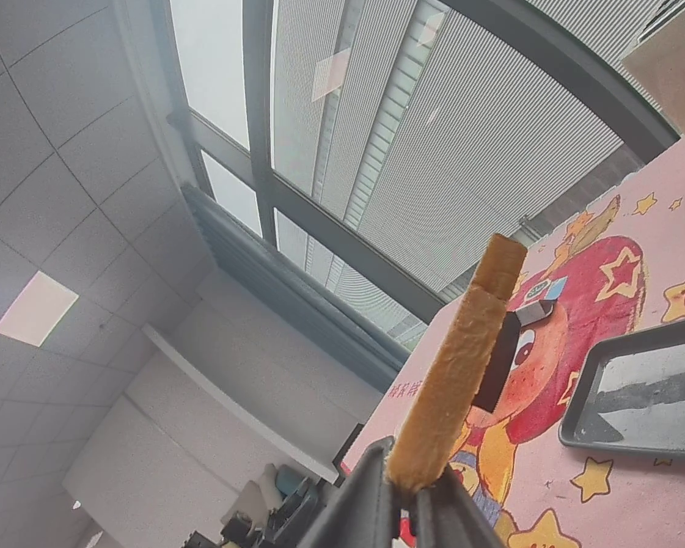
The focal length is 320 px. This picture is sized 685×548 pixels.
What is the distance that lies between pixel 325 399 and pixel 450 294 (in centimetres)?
272.3

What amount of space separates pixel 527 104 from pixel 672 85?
1.996 ft

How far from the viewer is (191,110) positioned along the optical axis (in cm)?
209.1

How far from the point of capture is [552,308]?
37.3 cm

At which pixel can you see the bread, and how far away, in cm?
(455, 371), 6.8 cm

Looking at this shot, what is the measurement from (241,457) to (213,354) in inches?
51.55

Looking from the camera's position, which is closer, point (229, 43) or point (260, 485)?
point (229, 43)

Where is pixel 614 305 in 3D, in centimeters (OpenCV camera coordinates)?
(27.9, 3.3, 25.2)

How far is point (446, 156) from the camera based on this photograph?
3.368 ft

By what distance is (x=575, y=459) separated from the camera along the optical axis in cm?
18.5

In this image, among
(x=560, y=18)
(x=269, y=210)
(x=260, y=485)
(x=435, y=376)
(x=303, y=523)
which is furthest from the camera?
(x=260, y=485)

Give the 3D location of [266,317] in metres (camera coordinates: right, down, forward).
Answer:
(-0.981, 0.550, 4.090)

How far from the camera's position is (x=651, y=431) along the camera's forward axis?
5.24 inches

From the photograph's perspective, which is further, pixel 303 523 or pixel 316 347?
pixel 316 347

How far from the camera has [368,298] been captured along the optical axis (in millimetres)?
2486

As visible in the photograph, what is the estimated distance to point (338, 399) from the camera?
12.598 ft

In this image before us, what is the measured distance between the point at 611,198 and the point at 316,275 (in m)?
2.278

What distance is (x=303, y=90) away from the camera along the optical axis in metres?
1.255
